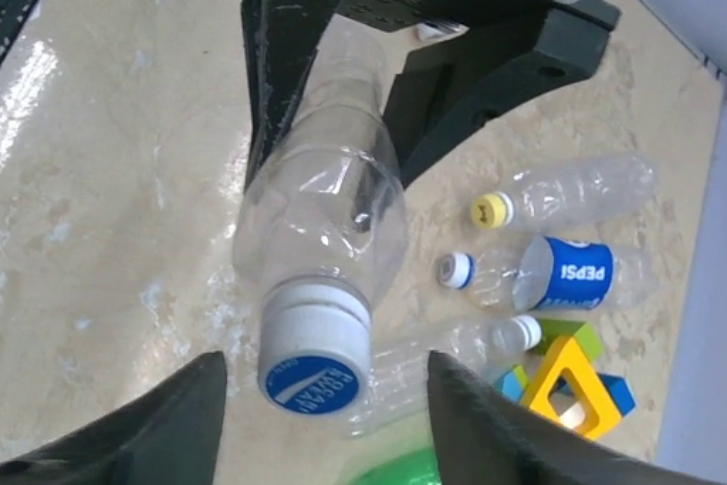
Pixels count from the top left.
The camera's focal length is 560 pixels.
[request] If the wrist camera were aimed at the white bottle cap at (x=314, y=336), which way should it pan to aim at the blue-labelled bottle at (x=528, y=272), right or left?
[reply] right
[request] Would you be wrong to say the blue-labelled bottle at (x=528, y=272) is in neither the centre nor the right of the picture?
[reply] yes
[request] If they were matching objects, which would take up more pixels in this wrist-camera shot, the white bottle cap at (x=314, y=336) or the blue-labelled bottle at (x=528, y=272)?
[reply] the white bottle cap
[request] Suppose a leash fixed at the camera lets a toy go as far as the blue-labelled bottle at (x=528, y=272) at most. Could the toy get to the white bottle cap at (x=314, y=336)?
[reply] yes
